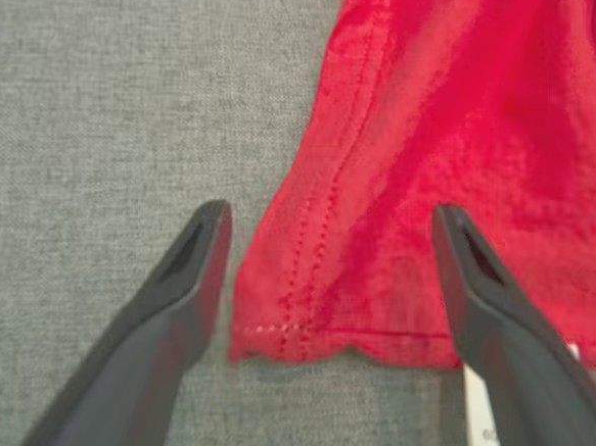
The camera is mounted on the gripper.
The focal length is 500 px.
**Question:** distance from camera to the garment near column 575, row 97? Tell me briefly.
**Answer:** About 125 millimetres from the camera.

**Question:** Give me the direct distance from the garment near column 575, row 97 to the surface at column 521, row 64. Tell me briefly.
**Answer:** Roughly 19 millimetres in a straight line.

**Question:** What distance separates the surface at column 521, row 64 from the camera? Tell me briefly.
**Answer:** Depth: 136 millimetres.

**Question:** What's the z-distance of the surface at column 361, row 412 from the camera? Tell me briefly.
**Answer:** Approximately 121 millimetres.

**Question:** What's the distance from my viewpoint to the surface at column 196, row 404? Tell me briefly.
**Answer:** Estimated at 117 millimetres.

